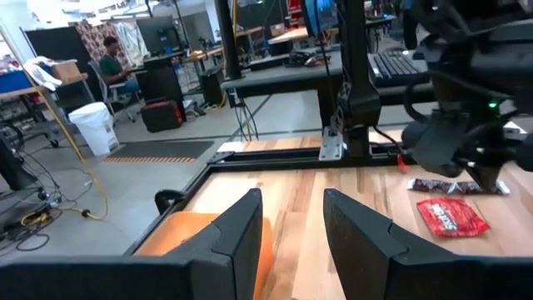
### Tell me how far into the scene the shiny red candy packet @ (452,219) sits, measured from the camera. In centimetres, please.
40.7

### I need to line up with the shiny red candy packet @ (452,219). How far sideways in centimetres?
right 26.9

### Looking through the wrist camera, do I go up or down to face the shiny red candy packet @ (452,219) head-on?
down

